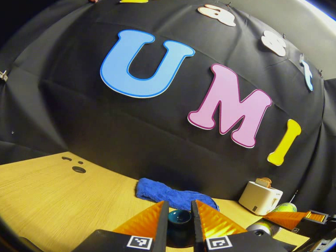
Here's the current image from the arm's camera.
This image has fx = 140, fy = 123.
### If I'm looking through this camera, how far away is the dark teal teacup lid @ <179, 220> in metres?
0.10 meters

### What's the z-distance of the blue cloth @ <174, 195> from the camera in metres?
0.48 meters

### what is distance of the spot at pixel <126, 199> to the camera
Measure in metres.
0.37 meters

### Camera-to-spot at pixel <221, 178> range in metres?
0.58 meters

